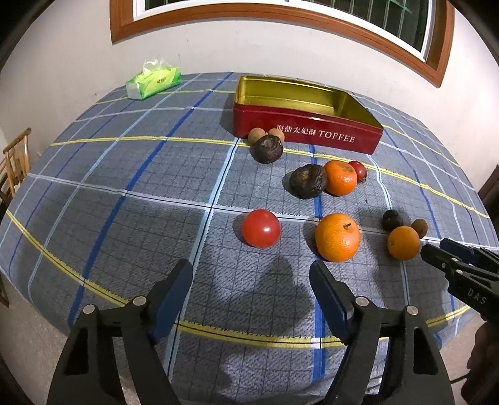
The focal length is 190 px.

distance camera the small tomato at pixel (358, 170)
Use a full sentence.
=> The camera sees the small tomato at pixel (358, 170) at a depth of 19.8 cm.
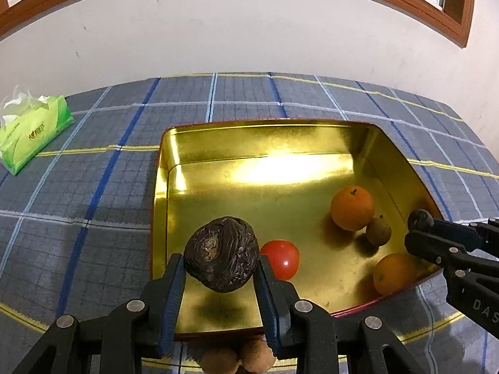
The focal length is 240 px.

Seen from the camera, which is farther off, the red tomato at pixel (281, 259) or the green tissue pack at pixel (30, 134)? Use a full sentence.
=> Of the red tomato at pixel (281, 259) and the green tissue pack at pixel (30, 134), the one farther from the camera is the green tissue pack.
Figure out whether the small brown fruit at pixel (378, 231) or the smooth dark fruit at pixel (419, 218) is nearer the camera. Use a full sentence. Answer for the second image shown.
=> Of the smooth dark fruit at pixel (419, 218) and the small brown fruit at pixel (378, 231), the camera is closer to the smooth dark fruit.
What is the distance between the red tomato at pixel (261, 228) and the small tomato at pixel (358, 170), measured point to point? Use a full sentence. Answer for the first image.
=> Measured point to point, the red tomato at pixel (261, 228) and the small tomato at pixel (358, 170) are 14.5 cm apart.
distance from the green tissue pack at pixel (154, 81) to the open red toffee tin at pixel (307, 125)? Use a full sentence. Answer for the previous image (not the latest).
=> The real-world distance between the green tissue pack at pixel (154, 81) and the open red toffee tin at pixel (307, 125) is approximately 39.5 cm.
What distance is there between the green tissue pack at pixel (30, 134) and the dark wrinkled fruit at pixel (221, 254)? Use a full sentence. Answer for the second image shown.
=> The green tissue pack at pixel (30, 134) and the dark wrinkled fruit at pixel (221, 254) sit about 33.0 cm from each other.
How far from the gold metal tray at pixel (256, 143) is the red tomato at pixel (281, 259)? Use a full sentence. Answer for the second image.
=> The 3D distance between the red tomato at pixel (281, 259) and the gold metal tray at pixel (256, 143) comes to 12.8 cm.
